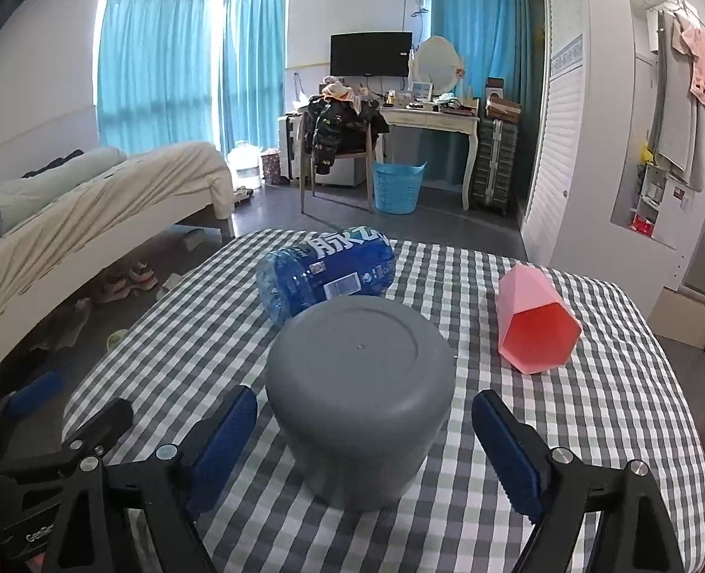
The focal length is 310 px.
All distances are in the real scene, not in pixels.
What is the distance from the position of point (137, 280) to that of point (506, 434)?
1558 millimetres

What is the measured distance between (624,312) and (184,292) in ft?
1.753

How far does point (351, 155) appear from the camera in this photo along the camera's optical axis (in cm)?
172.1

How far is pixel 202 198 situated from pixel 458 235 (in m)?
1.446

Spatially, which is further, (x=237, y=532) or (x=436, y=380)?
(x=237, y=532)

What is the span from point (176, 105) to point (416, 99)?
2.424 metres

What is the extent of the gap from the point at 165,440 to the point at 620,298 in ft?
1.685

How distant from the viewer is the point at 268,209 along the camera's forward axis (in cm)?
211.4

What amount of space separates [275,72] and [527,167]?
2.598m

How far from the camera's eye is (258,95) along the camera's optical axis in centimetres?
278.2

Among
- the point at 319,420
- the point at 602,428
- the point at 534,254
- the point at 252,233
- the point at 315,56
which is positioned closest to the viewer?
the point at 319,420

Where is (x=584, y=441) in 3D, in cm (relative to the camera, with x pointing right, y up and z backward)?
(16.5, -10.8, -15.1)

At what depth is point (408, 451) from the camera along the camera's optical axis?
90 millimetres

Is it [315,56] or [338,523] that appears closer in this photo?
[338,523]

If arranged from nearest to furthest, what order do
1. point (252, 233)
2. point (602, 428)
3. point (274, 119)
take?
point (602, 428) → point (252, 233) → point (274, 119)

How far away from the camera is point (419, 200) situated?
7.237 ft

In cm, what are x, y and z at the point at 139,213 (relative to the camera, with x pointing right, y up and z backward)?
(-93.9, 33.6, -108.8)

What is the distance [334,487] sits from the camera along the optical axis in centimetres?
10.9

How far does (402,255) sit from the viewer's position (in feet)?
1.220

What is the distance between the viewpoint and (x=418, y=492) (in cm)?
14.0

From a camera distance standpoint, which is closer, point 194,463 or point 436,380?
point 194,463

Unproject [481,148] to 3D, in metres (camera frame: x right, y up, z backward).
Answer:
(0.891, 0.986, -1.867)

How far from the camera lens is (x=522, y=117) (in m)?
1.833
